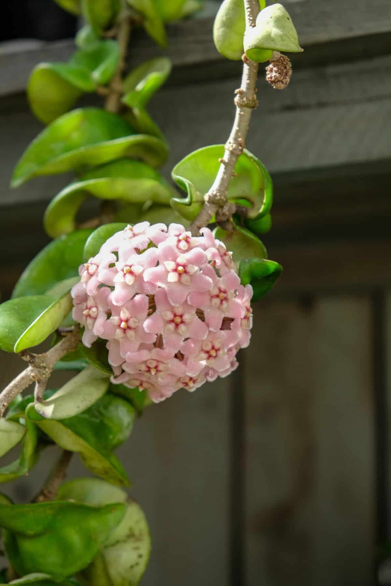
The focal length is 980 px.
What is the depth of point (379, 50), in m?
0.424
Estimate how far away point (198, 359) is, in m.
0.349
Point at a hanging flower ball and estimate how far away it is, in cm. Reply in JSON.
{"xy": [165, 308], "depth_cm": 34.1}
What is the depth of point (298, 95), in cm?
43.9
